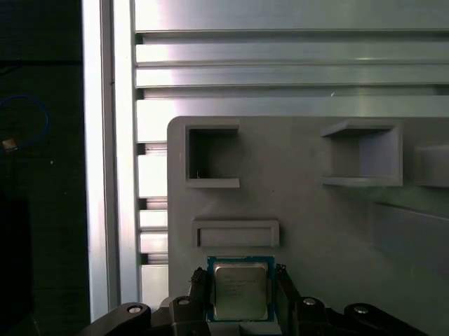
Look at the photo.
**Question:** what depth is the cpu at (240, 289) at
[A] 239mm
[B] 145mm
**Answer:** B

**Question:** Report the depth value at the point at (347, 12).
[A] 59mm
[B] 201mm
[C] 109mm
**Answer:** B

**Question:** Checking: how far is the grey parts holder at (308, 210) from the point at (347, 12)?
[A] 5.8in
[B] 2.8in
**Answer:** A

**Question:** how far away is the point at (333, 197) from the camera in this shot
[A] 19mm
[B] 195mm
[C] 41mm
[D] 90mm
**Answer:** B

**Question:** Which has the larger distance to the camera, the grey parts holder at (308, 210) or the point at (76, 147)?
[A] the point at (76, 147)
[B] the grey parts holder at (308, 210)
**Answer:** A

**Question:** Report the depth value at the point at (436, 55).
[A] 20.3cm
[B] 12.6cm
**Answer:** A

